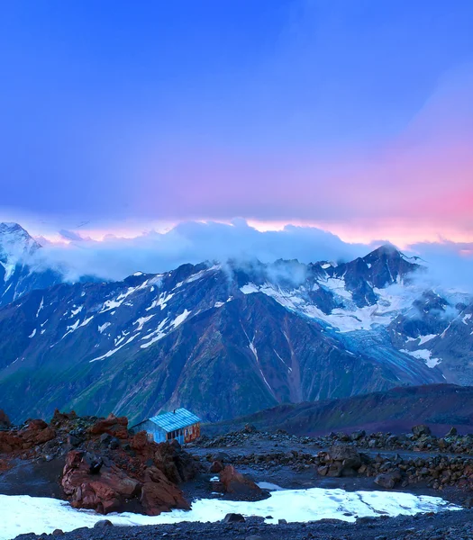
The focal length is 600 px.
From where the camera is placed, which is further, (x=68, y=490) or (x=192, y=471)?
(x=192, y=471)

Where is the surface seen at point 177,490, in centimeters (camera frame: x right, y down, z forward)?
(-325, 1203, 3253)

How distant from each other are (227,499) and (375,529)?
11.0m

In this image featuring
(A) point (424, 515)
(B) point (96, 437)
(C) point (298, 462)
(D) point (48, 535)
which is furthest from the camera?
(C) point (298, 462)

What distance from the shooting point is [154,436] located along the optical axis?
6444 centimetres

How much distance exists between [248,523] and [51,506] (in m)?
9.38

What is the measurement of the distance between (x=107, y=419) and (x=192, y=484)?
6940 mm

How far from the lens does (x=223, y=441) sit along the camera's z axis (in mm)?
59781

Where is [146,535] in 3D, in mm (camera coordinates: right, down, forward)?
(-3575, 10529, 23641)

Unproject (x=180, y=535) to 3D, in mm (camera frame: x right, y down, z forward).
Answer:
(-2221, 10586, 23688)

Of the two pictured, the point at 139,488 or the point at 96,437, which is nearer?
the point at 139,488

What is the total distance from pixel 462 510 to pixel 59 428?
25.7 meters

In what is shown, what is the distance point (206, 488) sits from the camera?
119 ft

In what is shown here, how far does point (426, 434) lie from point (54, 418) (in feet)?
115

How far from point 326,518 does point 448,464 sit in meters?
14.2

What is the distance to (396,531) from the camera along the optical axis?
2409 centimetres

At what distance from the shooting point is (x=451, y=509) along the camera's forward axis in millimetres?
32781

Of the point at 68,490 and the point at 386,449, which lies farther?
the point at 386,449

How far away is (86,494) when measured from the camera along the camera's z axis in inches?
1142

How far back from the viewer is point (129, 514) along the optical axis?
28078mm

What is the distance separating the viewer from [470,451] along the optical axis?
159ft

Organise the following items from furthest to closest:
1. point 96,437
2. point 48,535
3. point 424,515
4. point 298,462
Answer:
point 298,462 → point 96,437 → point 424,515 → point 48,535

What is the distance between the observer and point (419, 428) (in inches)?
2346
